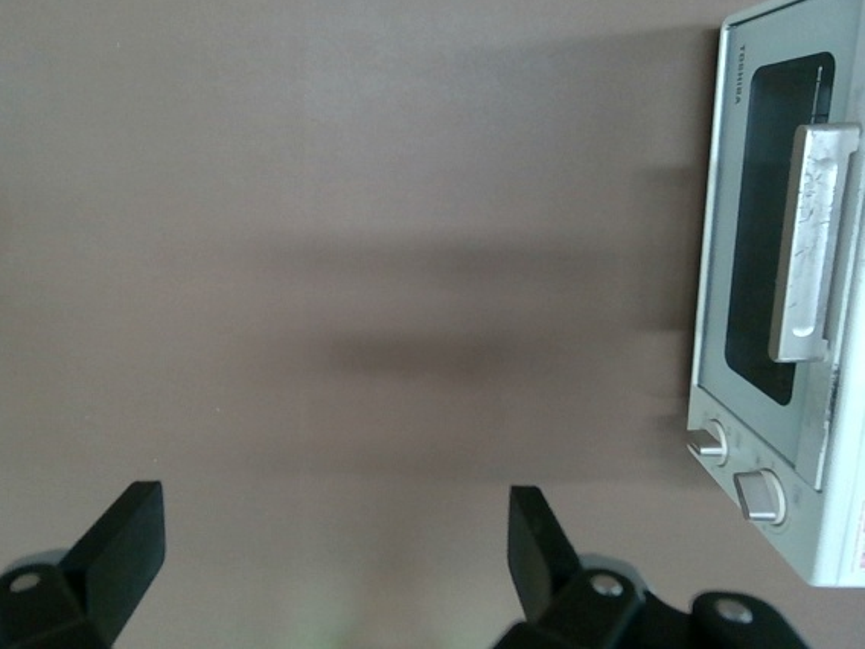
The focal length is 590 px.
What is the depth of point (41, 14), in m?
0.488
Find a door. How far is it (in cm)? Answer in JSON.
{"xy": [760, 268], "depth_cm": 40.5}
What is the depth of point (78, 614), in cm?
8.9
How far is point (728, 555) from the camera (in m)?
0.587
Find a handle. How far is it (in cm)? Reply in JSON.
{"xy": [820, 246], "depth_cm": 32.2}
